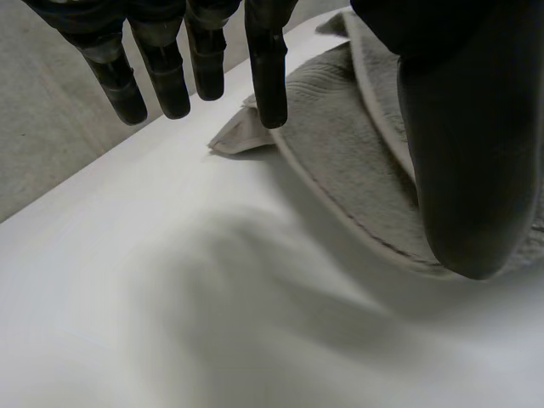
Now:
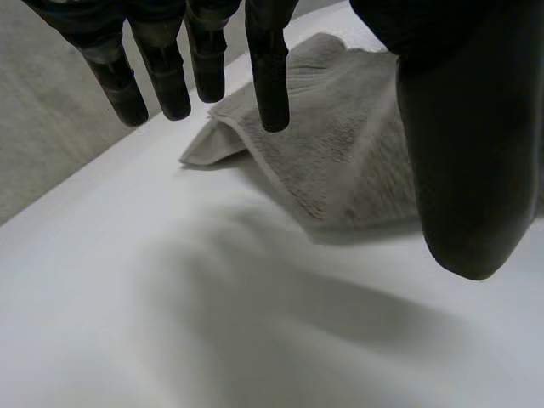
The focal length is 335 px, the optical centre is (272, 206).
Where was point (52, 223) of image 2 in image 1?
[75, 207]
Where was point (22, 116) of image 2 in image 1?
[46, 103]
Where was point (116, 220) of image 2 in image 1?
[142, 206]
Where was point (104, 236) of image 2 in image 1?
[132, 220]
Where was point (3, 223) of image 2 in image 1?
[24, 207]
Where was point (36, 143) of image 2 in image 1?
[58, 130]
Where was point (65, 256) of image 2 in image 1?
[93, 238]
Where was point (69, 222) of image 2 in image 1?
[93, 207]
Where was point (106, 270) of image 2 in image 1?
[137, 251]
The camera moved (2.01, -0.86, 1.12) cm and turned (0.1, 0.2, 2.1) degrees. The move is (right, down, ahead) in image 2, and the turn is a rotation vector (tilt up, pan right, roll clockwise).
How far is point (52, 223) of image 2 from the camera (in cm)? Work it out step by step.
In image 1: (75, 207)
Lens distortion: small
Corrected for the turn = (75, 207) rotated by (-0.1, -0.2, -2.1) degrees = (74, 215)
Parallax in x = 74 − 52 = 22 px
Pixels from centre = 74 − 272 = -198 px
Depth = (focal length × move right − pixels from centre × move ahead) ÷ parallax = (335 × 2.01 − (-198) × 1.12) ÷ 22 = (673.35 − (-221.76)) ÷ 22 = 895.11 ÷ 22 = 40.7 cm
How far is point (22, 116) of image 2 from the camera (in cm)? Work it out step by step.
In image 1: (46, 103)
Lens distortion: small
Corrected for the turn = (46, 103) rotated by (-0.1, -0.2, -2.1) degrees = (41, 112)
Parallax in x = 41 − 22 = 19 px
Pixels from centre = 41 − 272 = -231 px
Depth = (focal length × move right − pixels from centre × move ahead) ÷ parallax = (335 × 2.01 − (-231) × 1.12) ÷ 19 = (673.35 − (-258.72)) ÷ 19 = 932.07 ÷ 19 = 49.1 cm
